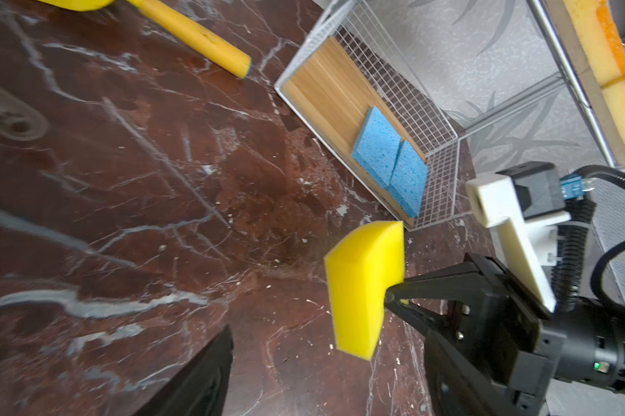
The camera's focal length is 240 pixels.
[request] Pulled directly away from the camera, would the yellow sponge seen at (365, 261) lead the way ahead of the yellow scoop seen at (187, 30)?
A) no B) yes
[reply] A) no
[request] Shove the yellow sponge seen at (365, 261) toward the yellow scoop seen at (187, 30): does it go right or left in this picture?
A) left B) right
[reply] A) left
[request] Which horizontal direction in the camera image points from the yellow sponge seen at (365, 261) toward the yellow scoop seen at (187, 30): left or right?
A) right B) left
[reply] B) left
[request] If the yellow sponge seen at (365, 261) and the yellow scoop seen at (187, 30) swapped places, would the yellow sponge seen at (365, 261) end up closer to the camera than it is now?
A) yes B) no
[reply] B) no
